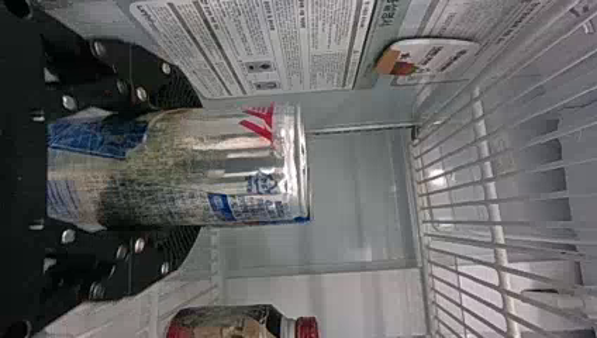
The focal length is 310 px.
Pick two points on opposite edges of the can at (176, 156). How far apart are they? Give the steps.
True size ≈ 5.1 cm
Edge pixels: (174, 112), (180, 225)
Apparent size = √((180 - 174)² + (225 - 112)²) = 113 px
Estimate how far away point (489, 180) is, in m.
0.24
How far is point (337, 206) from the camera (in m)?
0.43
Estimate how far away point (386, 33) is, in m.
0.20
